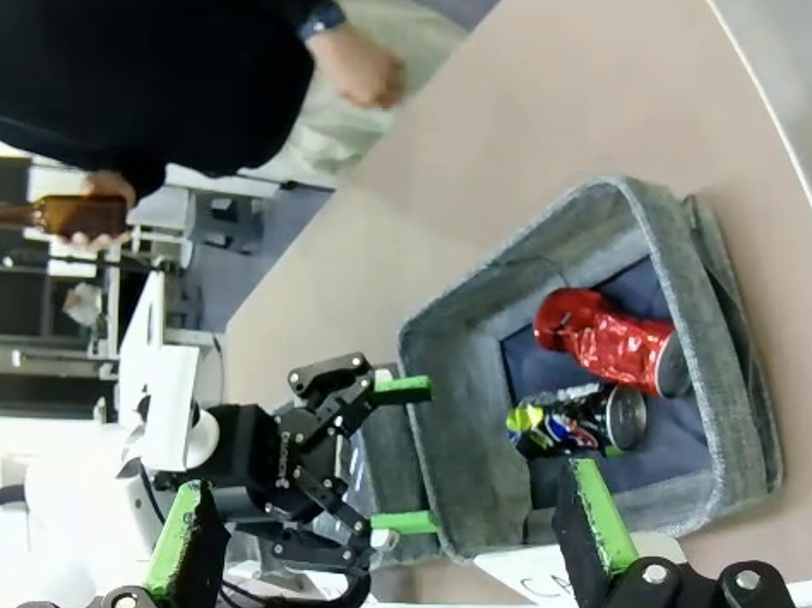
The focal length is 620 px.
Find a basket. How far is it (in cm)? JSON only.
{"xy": [737, 415], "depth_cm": 31.1}
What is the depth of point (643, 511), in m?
0.418
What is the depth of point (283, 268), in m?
1.104
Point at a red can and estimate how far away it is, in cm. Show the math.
Position in the image: (605, 339)
Edges: (598, 379), (627, 313)
Size in the image = √((627 - 598)² + (379 - 313)²) = 72 px
True size ≈ 5.1 cm
Distance from the camera = focal length · true size / size in the image = 620 · 5.1 / 72 = 43.9 cm
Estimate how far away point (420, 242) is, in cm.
72.4
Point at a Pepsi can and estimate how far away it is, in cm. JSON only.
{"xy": [579, 422], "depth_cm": 43.5}
